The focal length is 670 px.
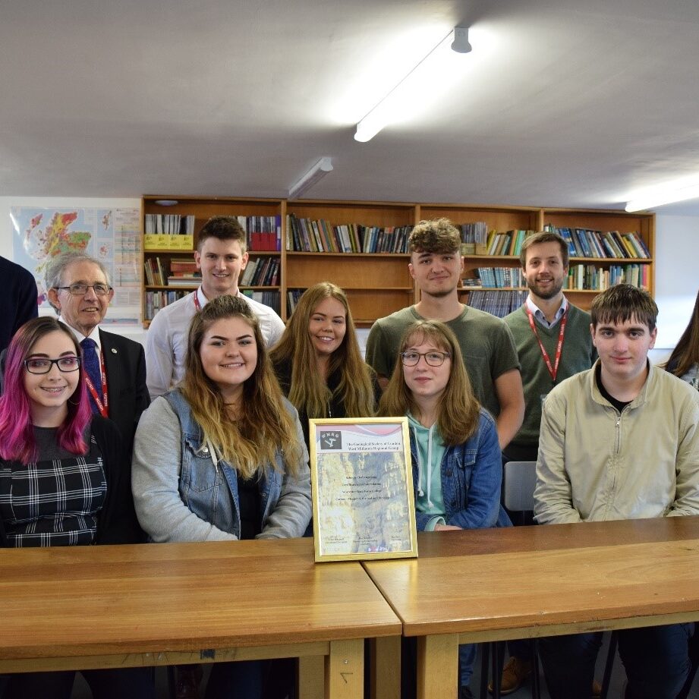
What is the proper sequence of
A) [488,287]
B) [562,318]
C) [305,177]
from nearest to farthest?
[562,318] < [305,177] < [488,287]

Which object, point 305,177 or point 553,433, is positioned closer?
point 553,433

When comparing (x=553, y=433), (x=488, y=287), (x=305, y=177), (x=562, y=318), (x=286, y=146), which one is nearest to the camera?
(x=553, y=433)

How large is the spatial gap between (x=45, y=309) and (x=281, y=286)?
2504 millimetres

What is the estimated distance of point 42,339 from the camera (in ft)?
6.25

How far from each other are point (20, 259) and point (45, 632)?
6578 mm

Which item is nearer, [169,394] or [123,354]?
[169,394]

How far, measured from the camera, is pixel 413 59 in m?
3.40

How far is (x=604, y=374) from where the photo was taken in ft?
7.22

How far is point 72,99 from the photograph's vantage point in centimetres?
391

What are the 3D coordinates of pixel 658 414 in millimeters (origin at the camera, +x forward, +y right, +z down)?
(2109, 976, 204)

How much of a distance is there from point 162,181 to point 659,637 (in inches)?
219

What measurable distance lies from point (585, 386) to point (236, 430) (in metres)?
1.15

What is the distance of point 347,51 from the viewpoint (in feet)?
10.8

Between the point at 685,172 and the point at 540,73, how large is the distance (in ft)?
10.1

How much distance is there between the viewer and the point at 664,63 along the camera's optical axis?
3434mm

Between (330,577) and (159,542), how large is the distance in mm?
632

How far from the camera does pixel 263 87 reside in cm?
378

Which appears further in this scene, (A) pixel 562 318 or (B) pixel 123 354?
(A) pixel 562 318

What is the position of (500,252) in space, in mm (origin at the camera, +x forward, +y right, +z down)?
(7590, 1718, -1105)

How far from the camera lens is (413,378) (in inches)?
85.4

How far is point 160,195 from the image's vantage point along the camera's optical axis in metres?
6.78

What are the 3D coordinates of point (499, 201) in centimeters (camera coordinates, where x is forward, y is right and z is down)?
(733, 164, -163)
